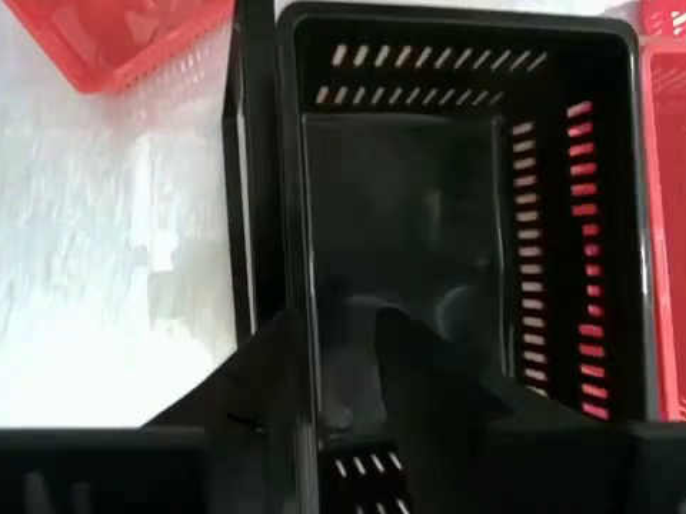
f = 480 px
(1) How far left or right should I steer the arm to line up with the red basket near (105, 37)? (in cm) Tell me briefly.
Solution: Maybe 14.6 centimetres to the left.
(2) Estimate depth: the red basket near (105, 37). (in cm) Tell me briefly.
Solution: Around 30.6 centimetres.
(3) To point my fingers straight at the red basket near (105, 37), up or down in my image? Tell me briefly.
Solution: Up, in the camera frame.
